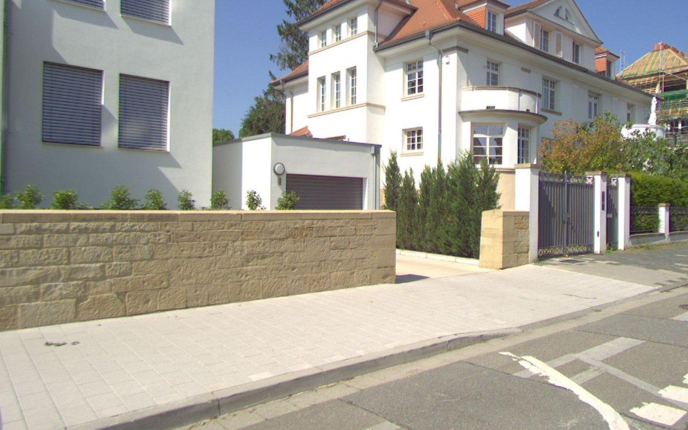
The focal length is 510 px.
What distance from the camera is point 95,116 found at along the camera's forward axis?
11.7 metres

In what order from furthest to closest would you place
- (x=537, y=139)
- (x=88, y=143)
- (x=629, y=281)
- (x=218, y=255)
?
1. (x=537, y=139)
2. (x=88, y=143)
3. (x=629, y=281)
4. (x=218, y=255)

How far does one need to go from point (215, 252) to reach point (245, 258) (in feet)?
1.54

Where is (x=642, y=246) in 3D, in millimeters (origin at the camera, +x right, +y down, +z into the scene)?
(9256, 940, 15553)

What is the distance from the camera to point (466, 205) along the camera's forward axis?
1258cm

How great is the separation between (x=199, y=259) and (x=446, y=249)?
758 cm

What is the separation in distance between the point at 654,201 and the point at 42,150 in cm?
1771

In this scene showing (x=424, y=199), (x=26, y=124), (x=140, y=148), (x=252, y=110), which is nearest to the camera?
(x=26, y=124)

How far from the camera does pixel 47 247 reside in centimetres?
591

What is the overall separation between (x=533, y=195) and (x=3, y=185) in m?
11.4

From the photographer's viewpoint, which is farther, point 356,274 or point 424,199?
point 424,199

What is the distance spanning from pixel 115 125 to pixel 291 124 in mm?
19329

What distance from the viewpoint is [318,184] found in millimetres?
13990

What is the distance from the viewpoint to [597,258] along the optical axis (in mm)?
12689

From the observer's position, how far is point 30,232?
582cm

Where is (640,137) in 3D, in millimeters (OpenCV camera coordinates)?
(14595, -3650, 24469)

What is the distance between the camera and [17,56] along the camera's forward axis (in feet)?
35.0

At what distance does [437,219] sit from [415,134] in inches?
402

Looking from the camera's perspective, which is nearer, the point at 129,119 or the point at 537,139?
the point at 129,119

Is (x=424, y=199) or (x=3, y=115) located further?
(x=424, y=199)

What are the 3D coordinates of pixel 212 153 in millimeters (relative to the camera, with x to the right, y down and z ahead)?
(-3398, -1536, 13291)

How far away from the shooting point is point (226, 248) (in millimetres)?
7243

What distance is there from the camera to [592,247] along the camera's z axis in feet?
47.0
